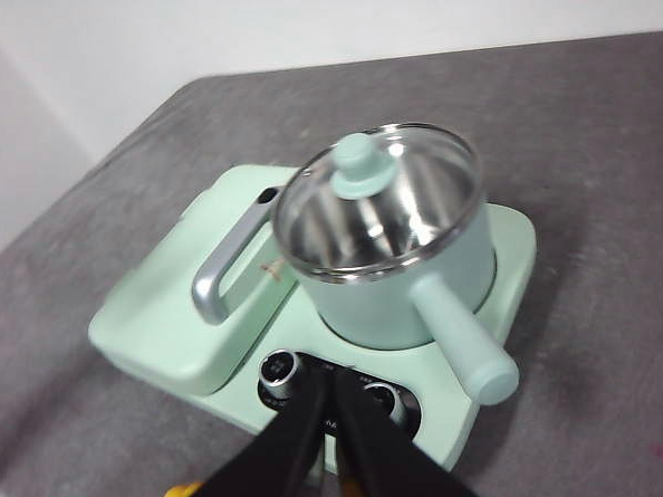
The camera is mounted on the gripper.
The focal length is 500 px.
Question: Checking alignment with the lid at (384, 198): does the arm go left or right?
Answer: Right

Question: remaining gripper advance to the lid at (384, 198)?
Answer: About 26.3 centimeters

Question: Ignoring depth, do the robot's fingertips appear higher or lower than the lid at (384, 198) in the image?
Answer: Lower

